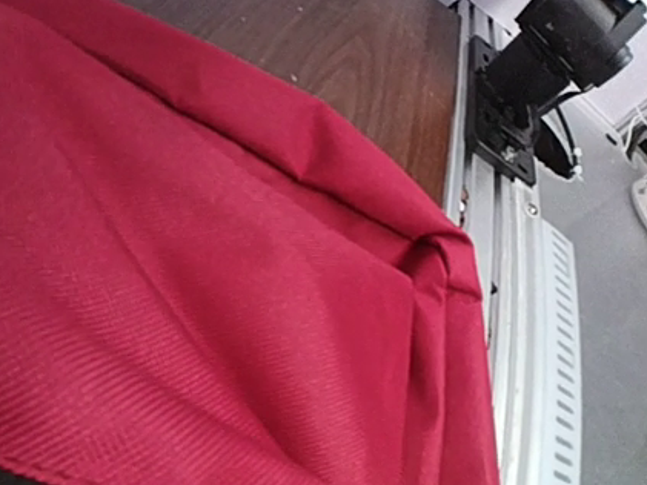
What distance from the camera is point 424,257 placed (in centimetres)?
19.7

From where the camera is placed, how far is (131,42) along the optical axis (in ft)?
0.548

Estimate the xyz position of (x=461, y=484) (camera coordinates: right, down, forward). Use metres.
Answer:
(0.047, 0.080, 0.155)

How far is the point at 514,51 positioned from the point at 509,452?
0.314m

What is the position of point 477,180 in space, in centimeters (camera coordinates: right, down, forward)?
(11.0, -4.5, 35.8)

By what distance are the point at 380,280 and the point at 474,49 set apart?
0.380m

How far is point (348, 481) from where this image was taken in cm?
11.4

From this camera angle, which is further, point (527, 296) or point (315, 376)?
point (527, 296)

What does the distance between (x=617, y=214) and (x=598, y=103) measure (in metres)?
0.216

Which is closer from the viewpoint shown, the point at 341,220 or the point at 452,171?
the point at 341,220

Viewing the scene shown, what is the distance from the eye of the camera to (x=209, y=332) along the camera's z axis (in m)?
0.118

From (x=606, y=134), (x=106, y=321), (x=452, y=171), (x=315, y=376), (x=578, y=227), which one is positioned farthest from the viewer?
(x=606, y=134)

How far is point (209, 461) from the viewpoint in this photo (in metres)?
0.076

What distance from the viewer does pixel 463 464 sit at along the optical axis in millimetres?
159

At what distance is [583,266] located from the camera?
38.0cm

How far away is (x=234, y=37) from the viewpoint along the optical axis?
0.303 metres

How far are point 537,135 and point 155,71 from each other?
1.220 ft

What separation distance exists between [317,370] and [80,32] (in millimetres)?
139

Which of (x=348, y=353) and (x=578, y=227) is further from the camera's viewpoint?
(x=578, y=227)

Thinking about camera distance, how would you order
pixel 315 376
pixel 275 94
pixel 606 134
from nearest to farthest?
1. pixel 315 376
2. pixel 275 94
3. pixel 606 134

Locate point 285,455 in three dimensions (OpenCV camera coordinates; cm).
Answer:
(-0.8, 4.6, 10.6)

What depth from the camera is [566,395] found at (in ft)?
0.952

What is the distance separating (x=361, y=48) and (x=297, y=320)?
0.298 m
